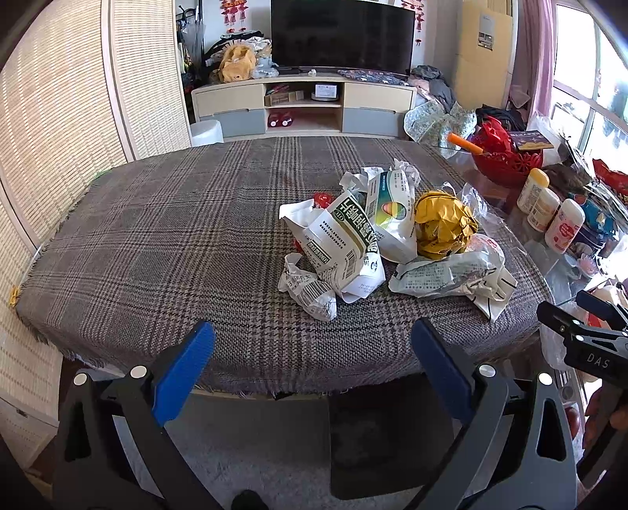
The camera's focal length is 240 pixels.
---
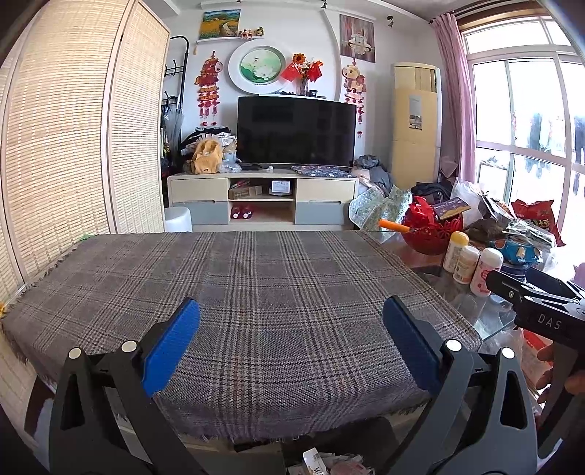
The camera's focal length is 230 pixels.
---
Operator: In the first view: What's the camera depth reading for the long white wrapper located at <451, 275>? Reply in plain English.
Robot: 21.2 cm, roughly.
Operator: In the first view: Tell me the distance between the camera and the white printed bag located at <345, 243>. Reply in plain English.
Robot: Roughly 22.9 cm.
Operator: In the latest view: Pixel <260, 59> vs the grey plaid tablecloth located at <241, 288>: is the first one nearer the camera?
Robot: Nope.
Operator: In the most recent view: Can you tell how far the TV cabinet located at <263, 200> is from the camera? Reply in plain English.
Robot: Roughly 167.6 cm from the viewpoint.
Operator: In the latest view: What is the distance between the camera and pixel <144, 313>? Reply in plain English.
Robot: I'd say 30.1 cm.
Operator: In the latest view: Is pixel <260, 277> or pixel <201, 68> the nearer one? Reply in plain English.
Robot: I'd say pixel <260, 277>.
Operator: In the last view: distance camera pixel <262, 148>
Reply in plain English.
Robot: 186.1 cm or so.
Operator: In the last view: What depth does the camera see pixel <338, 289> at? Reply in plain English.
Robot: Pixel <338, 289> sits about 41.2 cm away.
